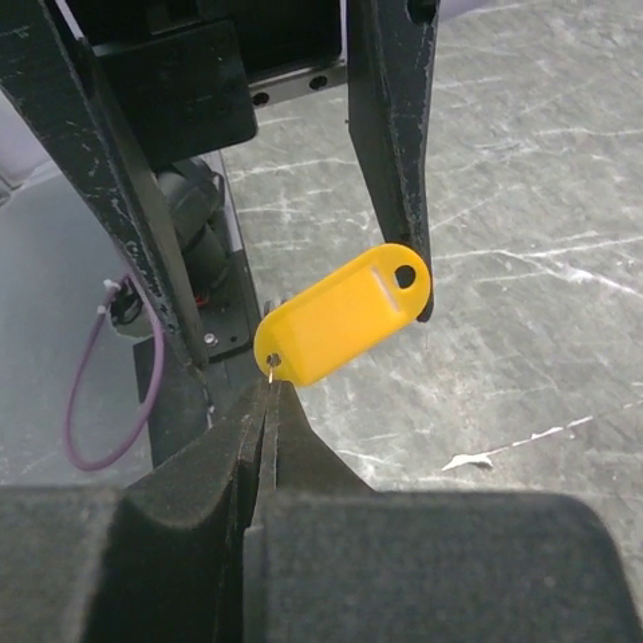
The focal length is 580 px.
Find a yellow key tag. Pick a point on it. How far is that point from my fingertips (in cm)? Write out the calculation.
Where the fingertips would meet: at (269, 392), depth ≈ 14.9 cm
Yellow key tag: at (366, 300), depth ≈ 14.7 cm
Ahead = object depth − fingertip depth = 14.7 − 14.9 = -0.2 cm
Right of the fingertips ≈ 2.5 cm
Down from the fingertips ≈ -2.3 cm
Distance = √(ahead² + right² + down²) = √((-0.2)² + 2.5² + (-2.3)²) = 3.4 cm
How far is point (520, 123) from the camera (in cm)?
57.2
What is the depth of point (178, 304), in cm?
15.6
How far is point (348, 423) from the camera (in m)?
0.460
